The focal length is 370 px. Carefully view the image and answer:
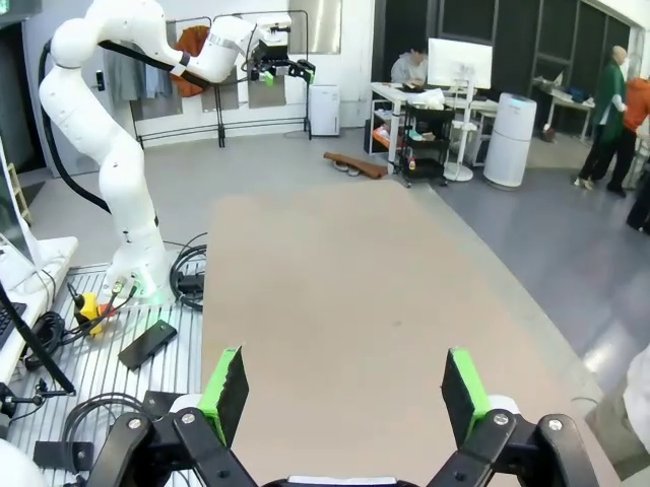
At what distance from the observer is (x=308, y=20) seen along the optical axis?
3.480 metres

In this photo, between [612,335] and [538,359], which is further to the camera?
[612,335]

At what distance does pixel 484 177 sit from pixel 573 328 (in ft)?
6.375

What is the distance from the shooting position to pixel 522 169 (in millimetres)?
3037

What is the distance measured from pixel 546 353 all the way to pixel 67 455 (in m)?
2.011

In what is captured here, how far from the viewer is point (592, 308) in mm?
1876

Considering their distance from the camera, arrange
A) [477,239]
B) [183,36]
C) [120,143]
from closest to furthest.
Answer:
[120,143]
[477,239]
[183,36]

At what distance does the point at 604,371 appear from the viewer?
148.9cm

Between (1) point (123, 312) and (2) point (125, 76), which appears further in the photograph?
(2) point (125, 76)

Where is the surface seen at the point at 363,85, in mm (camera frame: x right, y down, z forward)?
(443, -1974, 4054)

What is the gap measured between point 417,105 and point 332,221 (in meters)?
2.296

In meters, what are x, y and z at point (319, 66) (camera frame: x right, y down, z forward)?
(-0.072, -2.110, 3.824)

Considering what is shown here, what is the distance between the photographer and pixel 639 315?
1.800 m

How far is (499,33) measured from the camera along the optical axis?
12.765ft

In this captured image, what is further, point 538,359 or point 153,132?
point 153,132

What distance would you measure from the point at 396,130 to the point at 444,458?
115.74 inches

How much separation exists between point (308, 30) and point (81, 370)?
3.962 m

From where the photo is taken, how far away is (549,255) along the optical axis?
7.647 feet

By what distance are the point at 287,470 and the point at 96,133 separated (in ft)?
2.384

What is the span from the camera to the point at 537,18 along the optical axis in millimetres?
3787

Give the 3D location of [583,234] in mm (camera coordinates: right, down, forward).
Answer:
(2179, -144, 2575)

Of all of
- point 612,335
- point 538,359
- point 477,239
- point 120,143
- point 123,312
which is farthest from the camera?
point 477,239

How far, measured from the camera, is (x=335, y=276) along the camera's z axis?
770mm
